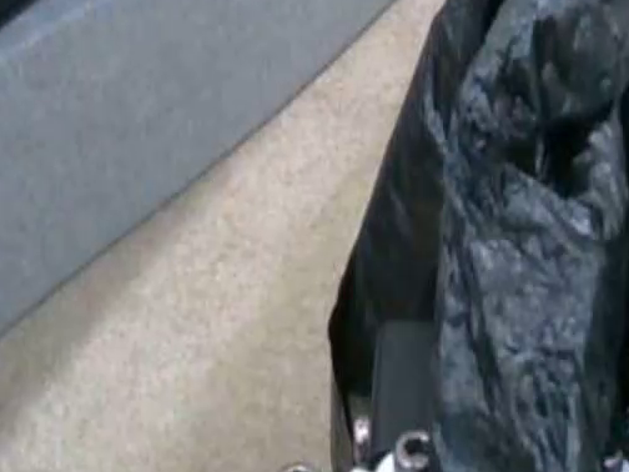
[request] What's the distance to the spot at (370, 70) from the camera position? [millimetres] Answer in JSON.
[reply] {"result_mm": 732}
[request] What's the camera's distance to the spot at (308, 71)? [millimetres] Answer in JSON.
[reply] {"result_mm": 708}
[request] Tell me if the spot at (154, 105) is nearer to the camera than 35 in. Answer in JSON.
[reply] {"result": true}
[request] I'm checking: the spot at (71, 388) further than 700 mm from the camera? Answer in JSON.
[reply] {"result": false}
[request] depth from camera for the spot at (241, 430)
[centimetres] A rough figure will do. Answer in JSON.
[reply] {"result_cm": 50}
